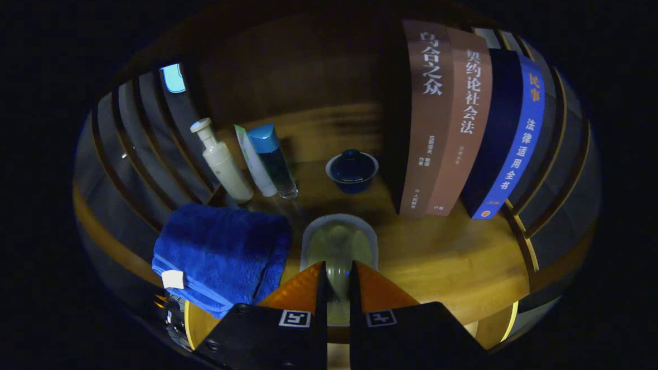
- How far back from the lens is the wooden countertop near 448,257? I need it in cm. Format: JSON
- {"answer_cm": 16.6}
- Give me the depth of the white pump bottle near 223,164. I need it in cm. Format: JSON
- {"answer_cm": 24.6}
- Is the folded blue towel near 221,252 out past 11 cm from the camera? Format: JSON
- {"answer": true}
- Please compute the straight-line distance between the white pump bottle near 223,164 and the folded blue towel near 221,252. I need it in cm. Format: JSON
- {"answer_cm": 15.4}
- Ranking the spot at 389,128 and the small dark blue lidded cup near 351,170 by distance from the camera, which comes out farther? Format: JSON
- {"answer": "spot at 389,128"}
